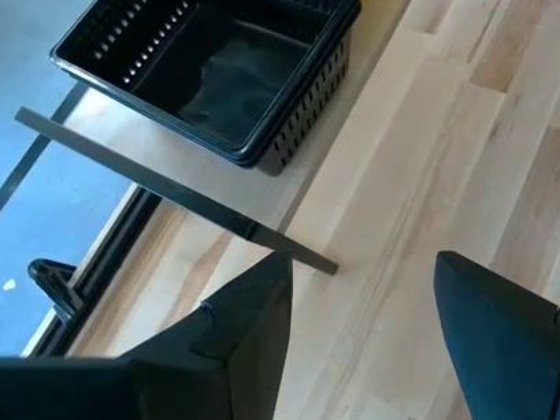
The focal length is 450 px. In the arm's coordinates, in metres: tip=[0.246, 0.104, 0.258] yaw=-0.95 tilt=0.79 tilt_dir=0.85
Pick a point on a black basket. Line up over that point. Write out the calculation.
Black basket: at (219, 62)
Spot straight below the gripper: (423, 354)
Offset right in the picture ≈ -0.110 m
Offset up in the picture ≈ 0.175 m
Picture right, in the arm's axes = (cos(yaw), sin(yaw)) = (cos(-0.95), sin(-0.95)) = (0.582, -0.813)
Picture up, in the arm's axes = (-sin(yaw), cos(yaw)) = (0.813, 0.582)
Move = offset right × picture right + offset up × picture up = -0.110 × (0.582, -0.813) + 0.175 × (0.813, 0.582) = (0.078, 0.191) m
Target = tip + move = (0.246, 0.104) + (0.078, 0.191) = (0.324, 0.295) m
Length of the move = √(0.078² + 0.191²) = 0.206 m
Lined up before the move (within 0.02 m)? 0.206 ≥ 0.02, so no
